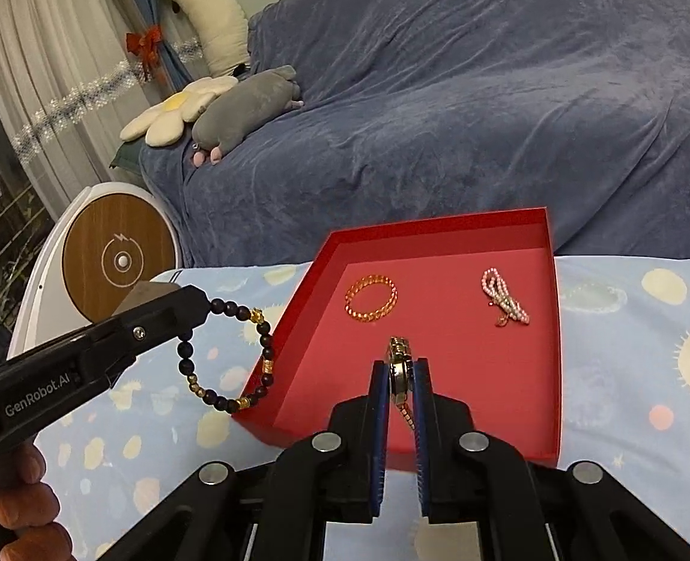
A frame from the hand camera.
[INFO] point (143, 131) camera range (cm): 117.5
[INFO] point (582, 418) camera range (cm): 20.6
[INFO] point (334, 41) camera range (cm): 119.7
